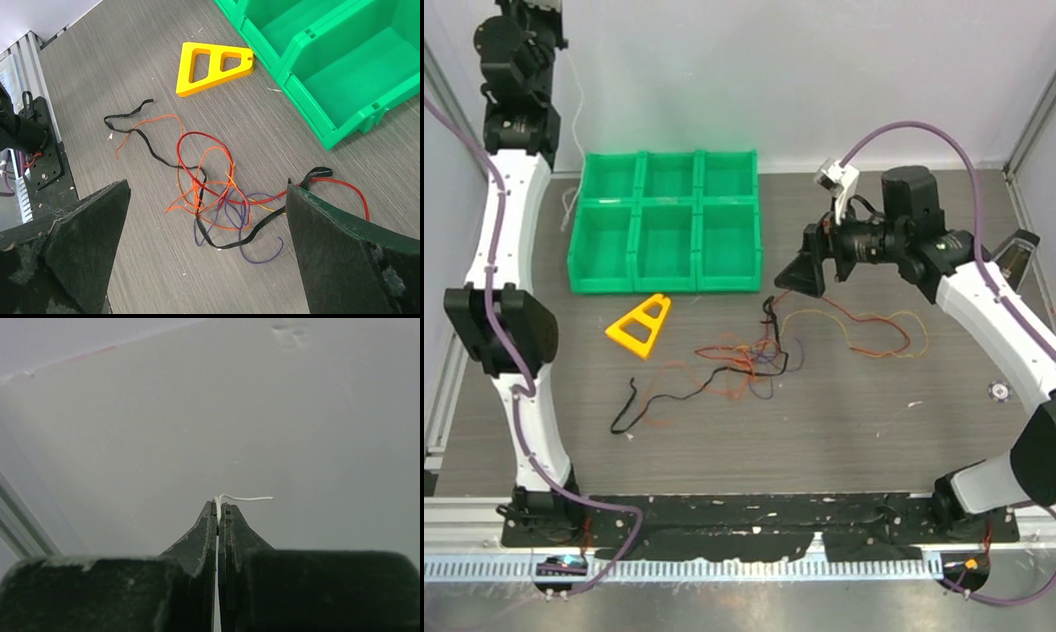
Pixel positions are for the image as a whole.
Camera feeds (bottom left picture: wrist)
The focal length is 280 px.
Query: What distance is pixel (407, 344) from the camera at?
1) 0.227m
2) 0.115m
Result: 1)
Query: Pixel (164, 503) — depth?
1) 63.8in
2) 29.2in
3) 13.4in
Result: 3)
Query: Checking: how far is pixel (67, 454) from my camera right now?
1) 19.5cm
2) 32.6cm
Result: 2)
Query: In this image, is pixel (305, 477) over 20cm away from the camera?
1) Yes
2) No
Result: 1)
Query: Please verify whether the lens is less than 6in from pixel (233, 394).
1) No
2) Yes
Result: 1)
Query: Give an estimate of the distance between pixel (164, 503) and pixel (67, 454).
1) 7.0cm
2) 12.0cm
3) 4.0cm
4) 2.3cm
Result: 2)
